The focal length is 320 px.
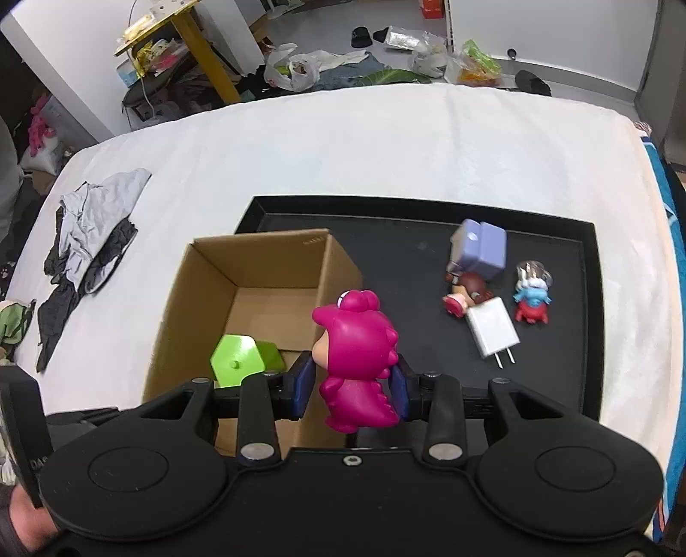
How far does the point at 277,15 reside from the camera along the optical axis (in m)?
2.08

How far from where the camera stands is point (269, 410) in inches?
2.91

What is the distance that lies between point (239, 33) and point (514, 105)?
168.1 centimetres

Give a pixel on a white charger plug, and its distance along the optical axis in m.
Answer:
(492,330), 0.261 m

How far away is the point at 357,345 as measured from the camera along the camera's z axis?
0.11 meters

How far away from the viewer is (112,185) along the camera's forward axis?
56.7cm

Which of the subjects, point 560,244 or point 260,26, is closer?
point 560,244

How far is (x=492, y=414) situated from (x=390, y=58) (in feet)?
5.45

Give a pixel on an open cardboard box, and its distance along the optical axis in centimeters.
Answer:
(175,316), 26.2 centimeters

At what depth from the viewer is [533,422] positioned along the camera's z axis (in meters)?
0.06

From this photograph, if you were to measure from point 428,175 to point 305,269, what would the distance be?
0.20m

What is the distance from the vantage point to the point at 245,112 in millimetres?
564

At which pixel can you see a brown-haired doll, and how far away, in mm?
[465, 296], 278 mm

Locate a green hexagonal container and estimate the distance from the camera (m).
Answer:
(240, 359), 0.263 m

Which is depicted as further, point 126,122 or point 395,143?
point 126,122

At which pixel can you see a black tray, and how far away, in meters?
(570,377), 0.241 meters

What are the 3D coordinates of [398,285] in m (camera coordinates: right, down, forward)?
(0.047, 0.002, 0.326)

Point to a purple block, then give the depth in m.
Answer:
(479,254), 0.272 m

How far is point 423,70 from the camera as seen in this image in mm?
1126

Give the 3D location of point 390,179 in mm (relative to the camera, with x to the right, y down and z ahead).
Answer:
(47, -131, 390)

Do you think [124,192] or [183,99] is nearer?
[124,192]

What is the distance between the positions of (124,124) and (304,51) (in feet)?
3.74

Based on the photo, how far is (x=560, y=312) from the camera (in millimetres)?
269
